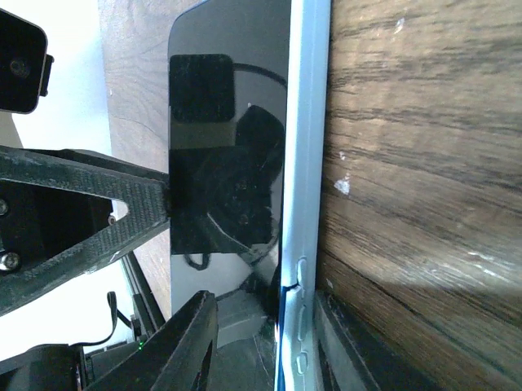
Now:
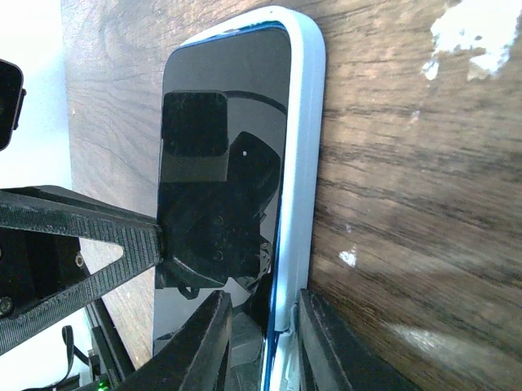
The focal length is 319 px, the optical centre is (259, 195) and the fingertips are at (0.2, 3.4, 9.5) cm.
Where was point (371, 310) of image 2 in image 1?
[364, 235]
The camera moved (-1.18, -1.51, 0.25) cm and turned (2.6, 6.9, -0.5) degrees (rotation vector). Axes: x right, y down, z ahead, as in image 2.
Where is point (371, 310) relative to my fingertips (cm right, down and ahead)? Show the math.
Same point in image 1: (364, 235)
Lens distortion: small
Corrected for the turn = (364, 235) rotated by (-2.6, -6.9, 0.5) degrees = (323, 249)
Disparity in y = 249 - 310 = -61 px
Pixels from centre = 249 - 195 = 54 px
Depth = (focal length * move down - pixels from centre * move ahead) / disparity = (319 * (-1.51) - 54 * 0.25) / (-61) = (-481.69 - 13.5) / (-61) = -495.19 / (-61) = 8.1 cm
Right of the camera = (x - centre x) * depth / focal length = (371 - 259) * 8.1 / 319 = 2.8 cm
Down from the camera = (y - centre y) * depth / focal length = (310 - 195) * 8.1 / 319 = 2.9 cm
Offset = (right, down, depth) - fingertips = (2.8, 2.9, 8.1) - (0.2, 3.4, 9.5) = (2.6, -0.5, -1.4) cm
Would the fingertips close on that exact spot? maybe
